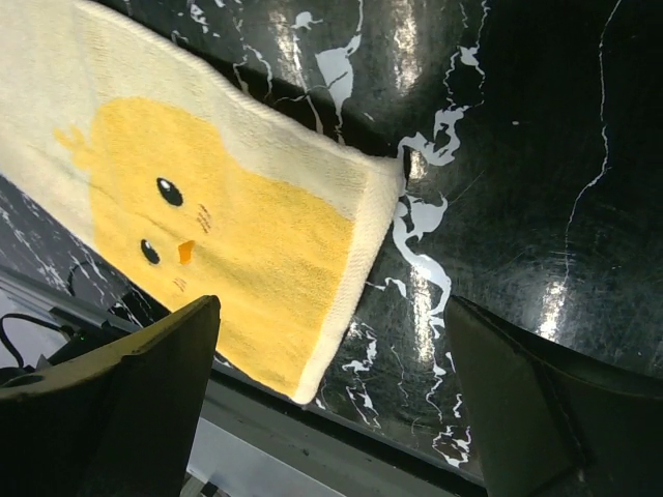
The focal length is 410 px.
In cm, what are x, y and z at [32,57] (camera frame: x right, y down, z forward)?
(-16.7, -10.8, 22.1)

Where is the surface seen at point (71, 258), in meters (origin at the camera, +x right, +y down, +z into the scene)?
(-0.266, 0.005, 0.406)

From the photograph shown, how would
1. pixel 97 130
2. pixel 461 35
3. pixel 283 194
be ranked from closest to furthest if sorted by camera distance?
1. pixel 461 35
2. pixel 283 194
3. pixel 97 130

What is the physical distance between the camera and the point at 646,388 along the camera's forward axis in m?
0.066

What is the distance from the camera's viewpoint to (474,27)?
111 mm

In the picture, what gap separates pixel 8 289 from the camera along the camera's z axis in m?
0.666

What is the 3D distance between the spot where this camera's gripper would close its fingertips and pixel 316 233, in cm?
5.0

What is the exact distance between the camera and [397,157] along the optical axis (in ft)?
0.490

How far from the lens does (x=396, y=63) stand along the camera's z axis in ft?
0.421

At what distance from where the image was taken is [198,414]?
126 mm

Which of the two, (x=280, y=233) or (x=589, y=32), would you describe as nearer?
(x=589, y=32)

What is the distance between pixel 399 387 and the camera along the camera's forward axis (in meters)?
0.246

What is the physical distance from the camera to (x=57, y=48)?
8.08 inches

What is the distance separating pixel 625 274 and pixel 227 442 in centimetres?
53.0

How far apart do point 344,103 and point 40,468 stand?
13.1 cm

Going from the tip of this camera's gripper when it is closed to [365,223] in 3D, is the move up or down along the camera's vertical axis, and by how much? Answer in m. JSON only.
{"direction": "up", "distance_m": 0.032}

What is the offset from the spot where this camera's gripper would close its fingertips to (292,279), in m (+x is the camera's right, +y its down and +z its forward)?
(-0.022, -0.005, 0.074)

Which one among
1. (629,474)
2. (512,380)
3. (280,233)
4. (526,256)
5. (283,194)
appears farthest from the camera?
(280,233)

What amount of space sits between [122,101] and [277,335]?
16.2cm

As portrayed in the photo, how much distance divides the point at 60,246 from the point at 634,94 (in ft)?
1.517

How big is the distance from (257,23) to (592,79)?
0.358 ft

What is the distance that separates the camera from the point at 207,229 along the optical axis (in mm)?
237

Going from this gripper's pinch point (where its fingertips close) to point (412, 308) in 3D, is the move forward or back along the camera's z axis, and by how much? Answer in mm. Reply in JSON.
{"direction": "forward", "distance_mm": 46}

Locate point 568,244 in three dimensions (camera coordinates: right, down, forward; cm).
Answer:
(7.9, -0.3, 13.7)

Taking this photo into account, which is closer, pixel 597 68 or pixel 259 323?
pixel 597 68

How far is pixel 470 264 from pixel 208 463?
0.710 m
